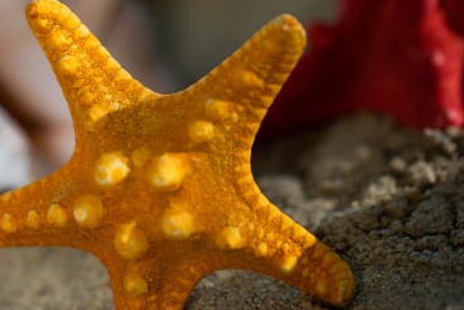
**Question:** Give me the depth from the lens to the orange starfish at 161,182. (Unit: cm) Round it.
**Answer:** Close to 16 cm.

